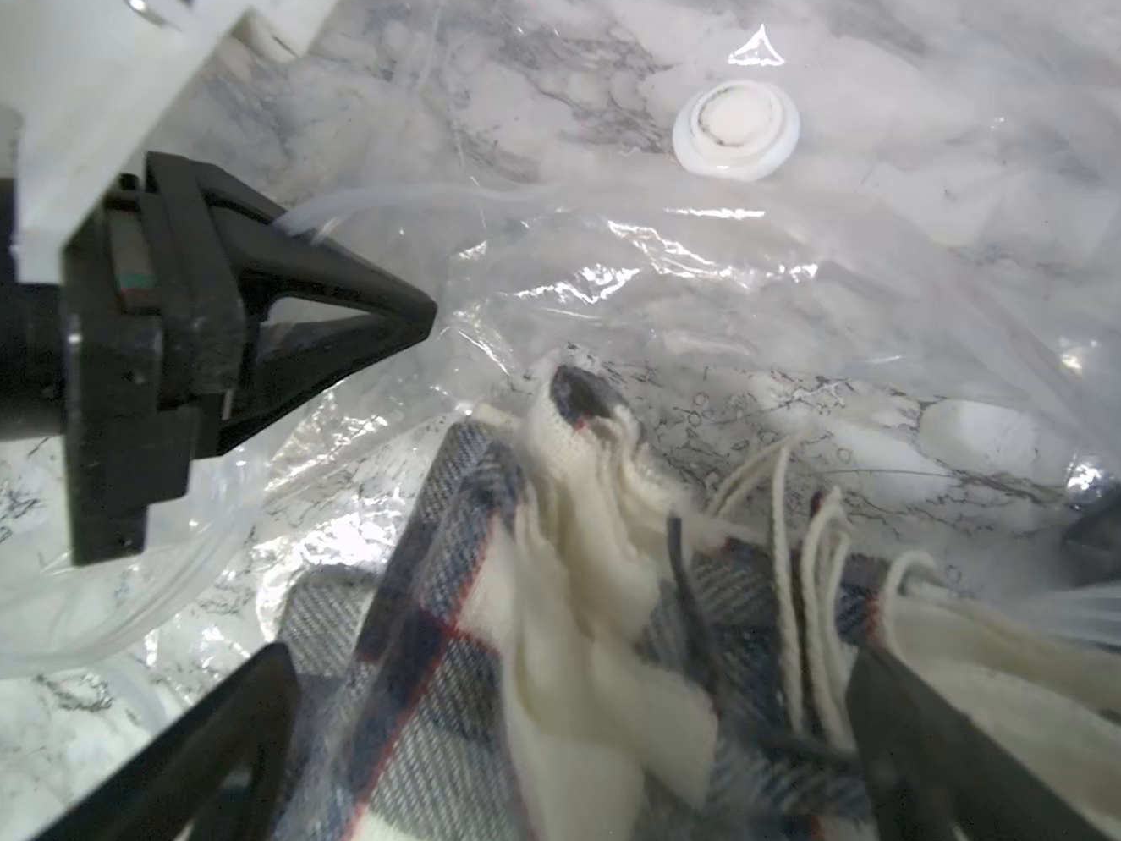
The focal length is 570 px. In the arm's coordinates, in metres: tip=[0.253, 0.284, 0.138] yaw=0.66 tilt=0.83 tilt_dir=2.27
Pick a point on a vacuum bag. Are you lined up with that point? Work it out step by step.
Vacuum bag: pixel (707, 256)
Going straight down, the gripper lands at: (599, 642)
Error right in the image ~ 0.051 m
Error up in the image ~ 0.153 m
Image right, in the arm's axes = (cos(yaw), sin(yaw)) = (cos(0.66), sin(0.66)) = (0.790, 0.613)
Image up, in the arm's axes = (-sin(yaw), cos(yaw)) = (-0.613, 0.790)
Move = error right * image right + error up * image up = 0.051 * (0.790, 0.613) + 0.153 * (-0.613, 0.790) = (-0.053, 0.152) m
New position = tip + move = (0.253, 0.284) + (-0.053, 0.152) = (0.200, 0.436) m
Distance to move = sqrt((-0.053)**2 + 0.152**2) = 0.161 m
Lined up (within 0.02 m)? 0.161 >= 0.02, so no
